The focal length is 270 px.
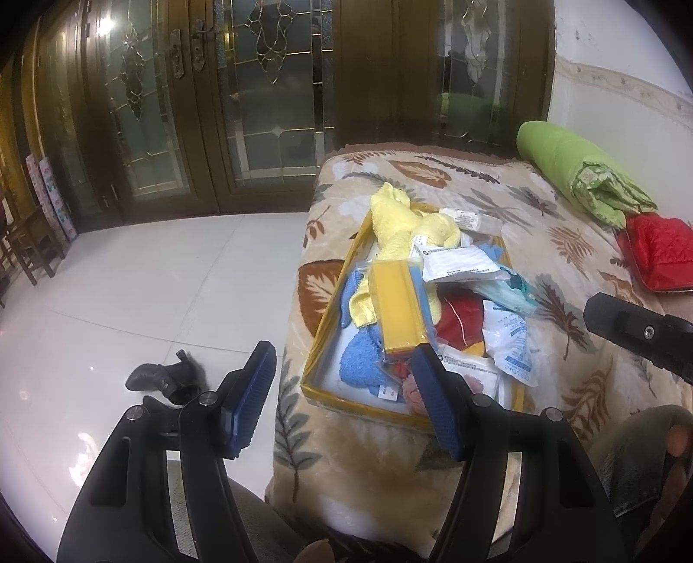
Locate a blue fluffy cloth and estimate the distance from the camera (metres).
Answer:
[360,364], 0.200 metres

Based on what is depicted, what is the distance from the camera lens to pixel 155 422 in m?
0.062

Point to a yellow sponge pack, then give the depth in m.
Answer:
(396, 312), 0.188 m

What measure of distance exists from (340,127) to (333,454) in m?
1.118

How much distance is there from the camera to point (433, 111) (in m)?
0.895

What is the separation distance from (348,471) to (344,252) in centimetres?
26.3

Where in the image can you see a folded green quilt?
(576,173)

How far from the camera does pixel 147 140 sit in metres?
0.973

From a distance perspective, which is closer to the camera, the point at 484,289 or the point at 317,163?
the point at 484,289

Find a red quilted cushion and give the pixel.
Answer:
(658, 251)

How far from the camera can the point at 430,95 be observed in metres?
0.847

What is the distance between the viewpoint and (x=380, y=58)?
0.750 m

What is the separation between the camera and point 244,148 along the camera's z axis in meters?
1.065

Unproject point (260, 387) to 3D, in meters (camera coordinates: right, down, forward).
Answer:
(-0.031, 0.039, 0.093)

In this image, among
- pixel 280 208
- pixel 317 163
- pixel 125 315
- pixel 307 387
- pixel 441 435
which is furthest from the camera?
pixel 280 208

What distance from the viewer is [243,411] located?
2.91 inches

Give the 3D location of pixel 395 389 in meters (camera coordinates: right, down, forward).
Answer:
(0.040, 0.080, 0.189)

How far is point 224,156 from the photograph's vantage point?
1.077m

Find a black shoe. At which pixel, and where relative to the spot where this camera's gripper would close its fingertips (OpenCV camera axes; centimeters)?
(165,377), offset (-45.7, 20.9, 41.7)

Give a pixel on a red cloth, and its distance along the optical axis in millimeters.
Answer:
[461, 318], 218 millimeters

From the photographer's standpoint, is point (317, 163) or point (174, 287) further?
point (317, 163)

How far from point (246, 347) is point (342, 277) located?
582 mm

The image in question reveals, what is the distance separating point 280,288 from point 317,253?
557 mm
